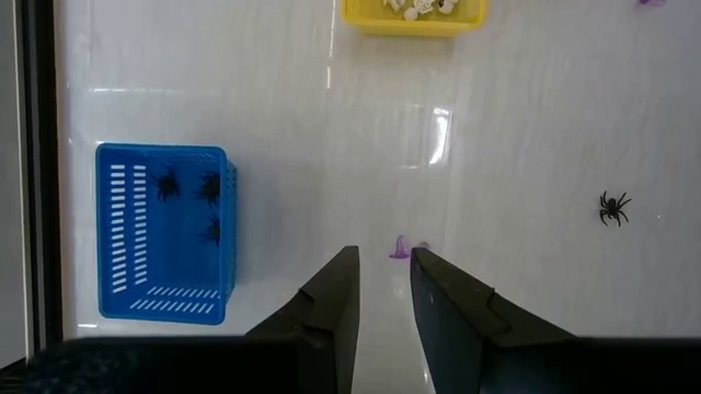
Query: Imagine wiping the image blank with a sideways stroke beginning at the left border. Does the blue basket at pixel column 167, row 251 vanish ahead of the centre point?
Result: yes
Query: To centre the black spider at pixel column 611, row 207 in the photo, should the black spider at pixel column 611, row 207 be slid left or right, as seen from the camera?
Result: left
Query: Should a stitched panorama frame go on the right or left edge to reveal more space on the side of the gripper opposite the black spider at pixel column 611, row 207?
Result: left
